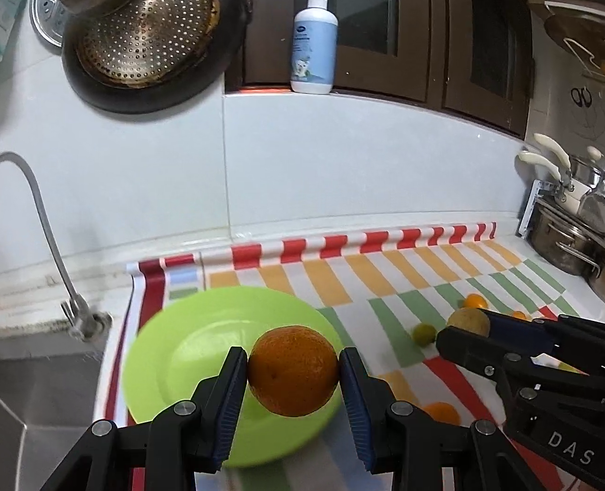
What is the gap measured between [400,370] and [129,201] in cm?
39.5

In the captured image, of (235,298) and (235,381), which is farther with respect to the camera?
(235,298)

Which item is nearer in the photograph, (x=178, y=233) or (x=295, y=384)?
(x=295, y=384)

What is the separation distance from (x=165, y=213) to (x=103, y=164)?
115 mm

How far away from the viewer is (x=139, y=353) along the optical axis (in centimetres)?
24.4

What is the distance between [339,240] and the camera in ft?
1.449

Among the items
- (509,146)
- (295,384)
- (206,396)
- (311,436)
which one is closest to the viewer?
(206,396)

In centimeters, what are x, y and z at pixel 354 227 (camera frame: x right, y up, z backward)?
(8.4, 3.0, -46.2)

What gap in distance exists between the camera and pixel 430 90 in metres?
0.461

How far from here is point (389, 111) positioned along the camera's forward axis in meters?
0.392

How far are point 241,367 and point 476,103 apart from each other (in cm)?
68.0

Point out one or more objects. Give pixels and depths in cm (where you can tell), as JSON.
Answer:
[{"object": "pan", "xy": [147, 39]}, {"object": "green plate", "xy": [184, 352], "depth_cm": 26.7}]

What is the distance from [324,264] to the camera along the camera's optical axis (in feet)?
1.441

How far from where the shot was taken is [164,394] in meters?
0.216

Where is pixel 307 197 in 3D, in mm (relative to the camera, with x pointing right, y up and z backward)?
(7, 72, -423)

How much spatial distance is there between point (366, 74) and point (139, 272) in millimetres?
476

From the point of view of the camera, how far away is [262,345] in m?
0.113

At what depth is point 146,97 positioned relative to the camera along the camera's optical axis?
26.3cm
